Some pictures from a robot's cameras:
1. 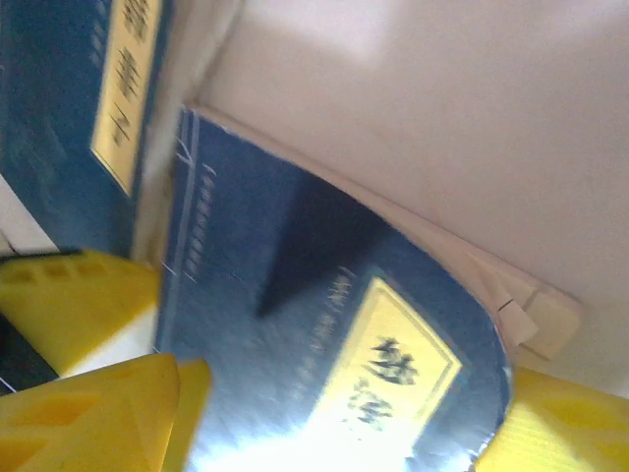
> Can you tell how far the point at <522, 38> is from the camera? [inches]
Around 3.2 inches
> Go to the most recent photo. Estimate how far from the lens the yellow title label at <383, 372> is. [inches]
Around 4.3 inches
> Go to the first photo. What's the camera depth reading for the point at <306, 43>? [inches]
Around 4.3 inches
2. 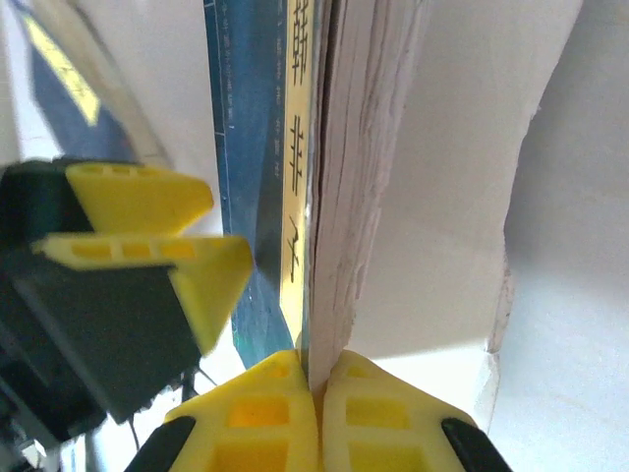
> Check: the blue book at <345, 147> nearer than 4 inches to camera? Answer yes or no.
Yes
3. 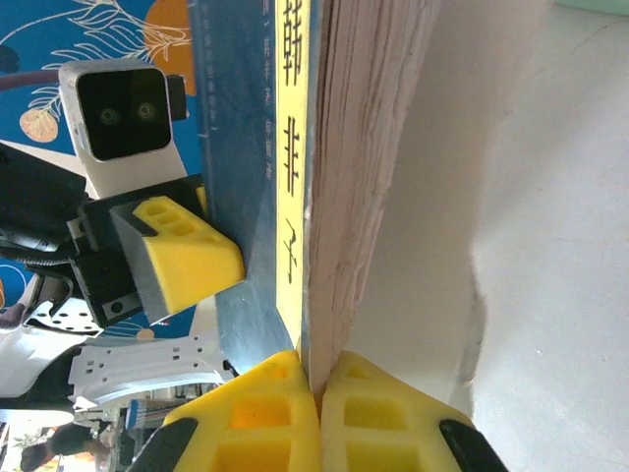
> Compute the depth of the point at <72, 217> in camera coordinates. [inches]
Around 9.4 inches
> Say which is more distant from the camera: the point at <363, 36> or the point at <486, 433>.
The point at <486, 433>
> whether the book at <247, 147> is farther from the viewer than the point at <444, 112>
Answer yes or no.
No
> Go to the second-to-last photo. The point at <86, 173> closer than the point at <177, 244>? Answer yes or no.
No
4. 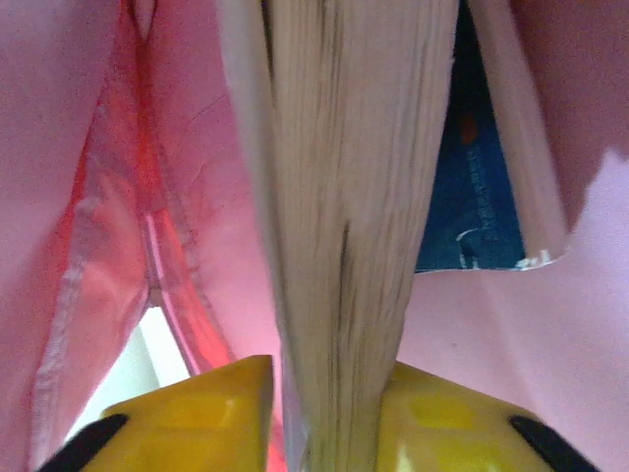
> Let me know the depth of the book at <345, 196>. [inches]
Around 2.5 inches
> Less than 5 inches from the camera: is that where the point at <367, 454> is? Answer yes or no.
Yes
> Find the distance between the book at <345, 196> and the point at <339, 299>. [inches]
Around 0.7 inches
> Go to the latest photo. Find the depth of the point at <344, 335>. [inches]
Around 2.7 inches
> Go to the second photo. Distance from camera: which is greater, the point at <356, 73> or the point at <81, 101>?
The point at <81, 101>
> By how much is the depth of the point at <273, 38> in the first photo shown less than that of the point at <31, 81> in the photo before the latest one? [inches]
15.3 inches
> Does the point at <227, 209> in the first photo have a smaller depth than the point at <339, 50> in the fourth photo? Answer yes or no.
No
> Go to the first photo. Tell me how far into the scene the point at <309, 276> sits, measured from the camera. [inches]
Around 4.7 inches
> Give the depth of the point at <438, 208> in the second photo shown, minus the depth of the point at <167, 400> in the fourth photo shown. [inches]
3.6 inches
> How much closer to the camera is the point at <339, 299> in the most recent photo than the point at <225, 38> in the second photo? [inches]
2.4 inches
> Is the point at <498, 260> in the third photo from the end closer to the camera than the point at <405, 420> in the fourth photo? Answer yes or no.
No
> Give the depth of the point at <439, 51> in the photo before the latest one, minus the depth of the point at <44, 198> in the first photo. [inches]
9.4 inches
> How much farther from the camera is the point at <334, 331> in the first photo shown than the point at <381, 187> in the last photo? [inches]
2.1 inches
